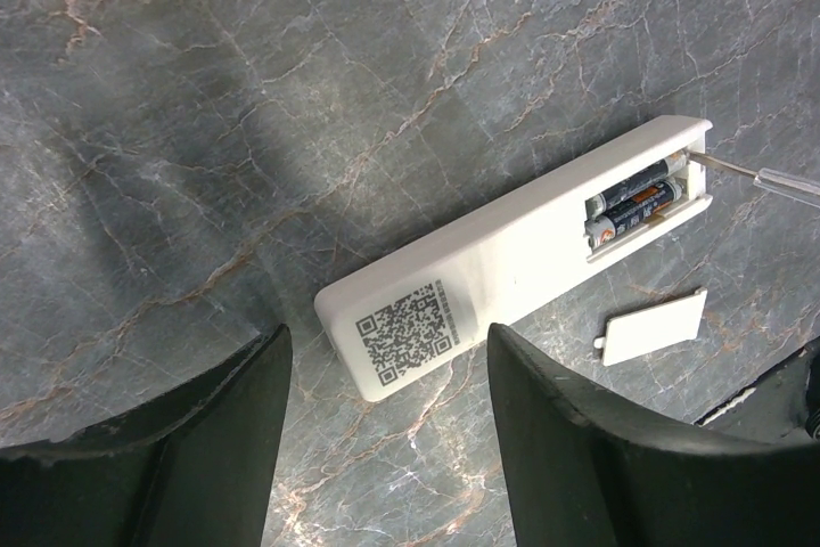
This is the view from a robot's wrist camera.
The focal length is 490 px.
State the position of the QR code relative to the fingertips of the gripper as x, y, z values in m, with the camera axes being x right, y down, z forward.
0.006, -0.001, -0.002
